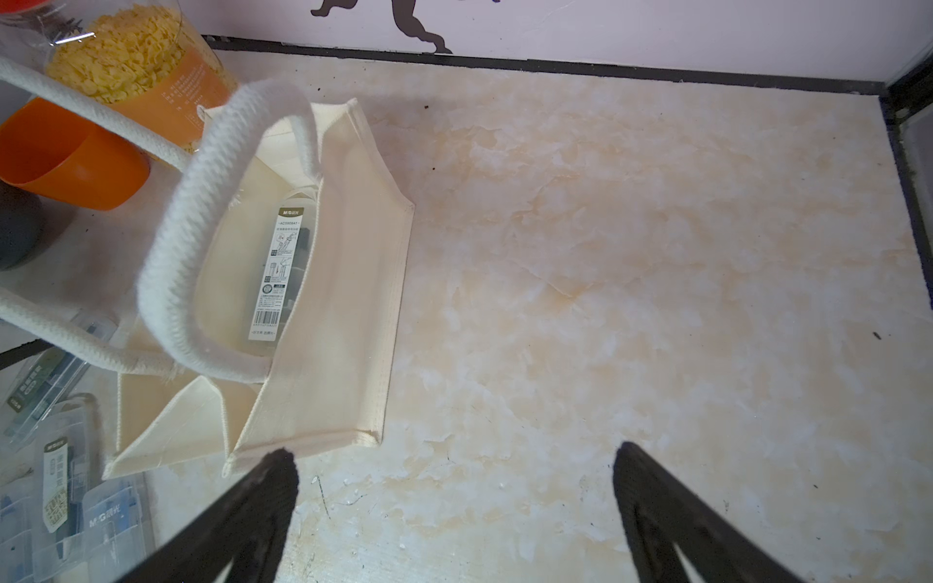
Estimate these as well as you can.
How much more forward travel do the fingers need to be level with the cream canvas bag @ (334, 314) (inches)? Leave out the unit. 5.4
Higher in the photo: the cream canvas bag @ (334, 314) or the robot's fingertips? the cream canvas bag @ (334, 314)
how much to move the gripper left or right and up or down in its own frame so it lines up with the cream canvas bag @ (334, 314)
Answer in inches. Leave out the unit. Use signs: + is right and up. [-3.5, -1.4]
